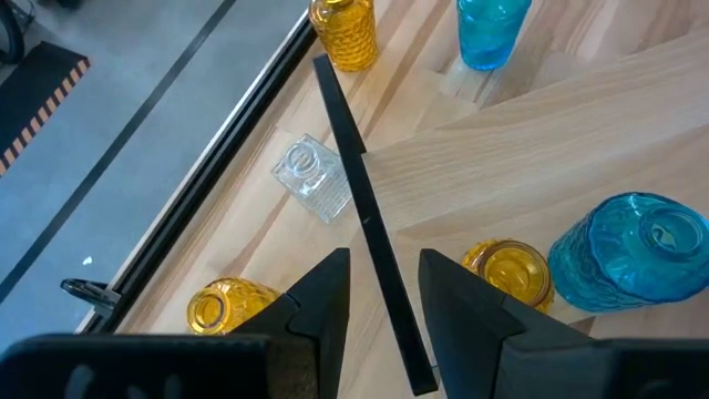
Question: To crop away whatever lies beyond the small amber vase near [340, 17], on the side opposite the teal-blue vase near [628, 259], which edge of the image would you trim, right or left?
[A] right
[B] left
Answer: [B]

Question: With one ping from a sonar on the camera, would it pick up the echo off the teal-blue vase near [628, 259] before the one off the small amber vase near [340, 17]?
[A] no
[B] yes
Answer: [B]

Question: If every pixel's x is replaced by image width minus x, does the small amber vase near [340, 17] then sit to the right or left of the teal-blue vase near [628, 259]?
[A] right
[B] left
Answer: [A]

